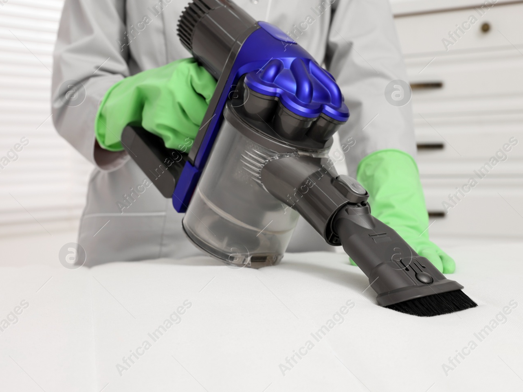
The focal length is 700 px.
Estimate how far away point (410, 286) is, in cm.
70.4
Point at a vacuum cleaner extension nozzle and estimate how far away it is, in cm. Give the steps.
Position in the image: (362, 237)
Edge pixels: (274, 159), (452, 312)
Size in pixels = √((452 - 274)² + (312 - 159)²) = 235 px
Physical size ≈ 25.1 cm
Distance = focal length · physical size / size in pixels = 700 · 25.1 / 235 = 74.8 cm
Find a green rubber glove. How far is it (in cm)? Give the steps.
Position in the image: (400, 201)
Edge pixels: (373, 153), (442, 271)
Size in pixels = √((442 - 373)² + (271 - 153)²) = 137 px
Physical size ≈ 19.2 cm
Distance = focal length · physical size / size in pixels = 700 · 19.2 / 137 = 98.1 cm
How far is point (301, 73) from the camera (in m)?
0.79
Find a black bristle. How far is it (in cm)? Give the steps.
Position in the image: (435, 304)
Edge pixels: (385, 307), (476, 303)
Size in pixels = √((476 - 385)² + (307 - 303)²) = 91 px
Physical size ≈ 9.1 cm
Distance = focal length · physical size / size in pixels = 700 · 9.1 / 91 = 70.0 cm
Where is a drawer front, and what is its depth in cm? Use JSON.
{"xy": [474, 38], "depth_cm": 197.8}
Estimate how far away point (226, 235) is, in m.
0.84
